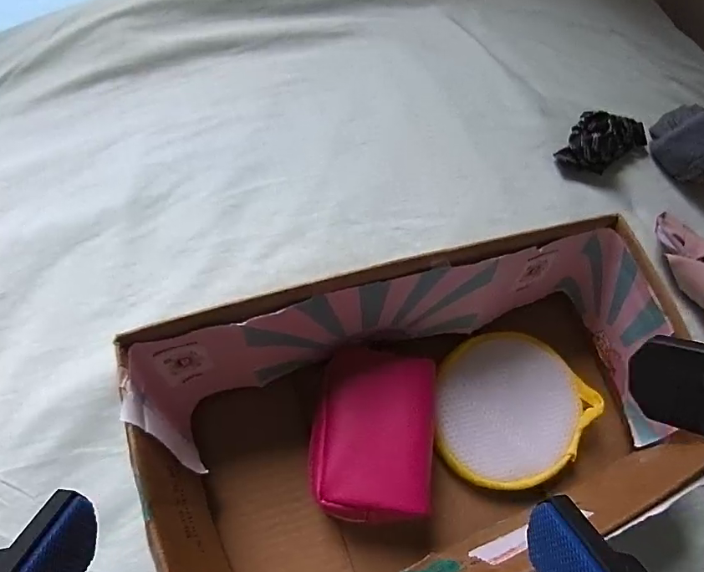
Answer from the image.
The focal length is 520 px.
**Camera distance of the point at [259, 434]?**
The point at [259, 434] sits about 302mm away.

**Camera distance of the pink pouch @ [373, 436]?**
The pink pouch @ [373, 436] sits about 275mm away.

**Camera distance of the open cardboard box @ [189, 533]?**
The open cardboard box @ [189, 533] sits about 224mm away.

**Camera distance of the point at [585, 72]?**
The point at [585, 72] sits about 506mm away.

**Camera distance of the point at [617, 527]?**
The point at [617, 527] sits about 203mm away.

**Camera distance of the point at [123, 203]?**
The point at [123, 203] sits about 385mm away.

